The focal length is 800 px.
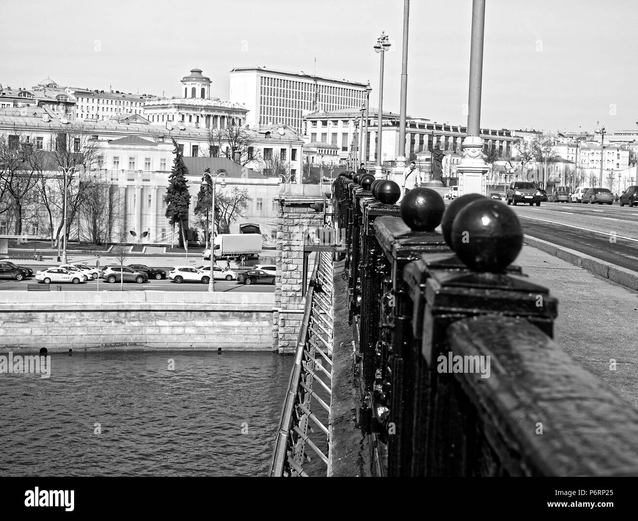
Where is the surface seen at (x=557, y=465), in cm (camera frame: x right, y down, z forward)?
(34, 29, 112)

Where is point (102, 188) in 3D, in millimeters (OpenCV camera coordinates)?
(-17608, -5883, 64625)

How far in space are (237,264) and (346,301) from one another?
1831 inches

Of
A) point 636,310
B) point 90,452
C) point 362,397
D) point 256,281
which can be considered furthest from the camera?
point 256,281

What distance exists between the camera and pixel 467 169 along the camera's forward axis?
1243cm

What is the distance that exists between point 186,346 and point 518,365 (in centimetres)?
3598

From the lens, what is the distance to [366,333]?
577 centimetres

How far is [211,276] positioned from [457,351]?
40.3m

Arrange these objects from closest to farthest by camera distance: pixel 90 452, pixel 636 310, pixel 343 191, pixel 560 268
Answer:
pixel 636 310, pixel 560 268, pixel 343 191, pixel 90 452

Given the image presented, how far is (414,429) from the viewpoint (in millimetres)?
2535

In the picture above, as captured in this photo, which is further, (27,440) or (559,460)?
(27,440)

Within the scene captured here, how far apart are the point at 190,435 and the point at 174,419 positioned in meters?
1.72

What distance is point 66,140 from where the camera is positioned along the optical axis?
242 feet

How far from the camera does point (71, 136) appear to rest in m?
76.4

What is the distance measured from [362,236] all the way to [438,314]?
521cm

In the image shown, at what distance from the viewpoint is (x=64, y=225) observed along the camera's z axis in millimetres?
62688

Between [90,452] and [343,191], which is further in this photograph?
[90,452]

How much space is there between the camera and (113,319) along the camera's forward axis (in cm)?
3603

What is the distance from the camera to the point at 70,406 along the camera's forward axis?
1112 inches

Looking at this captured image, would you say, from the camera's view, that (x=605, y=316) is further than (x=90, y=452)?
No

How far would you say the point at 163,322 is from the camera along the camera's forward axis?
36.5 meters

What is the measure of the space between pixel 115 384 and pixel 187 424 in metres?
6.00

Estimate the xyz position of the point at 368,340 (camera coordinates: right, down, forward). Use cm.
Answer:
(35, 56, 557)
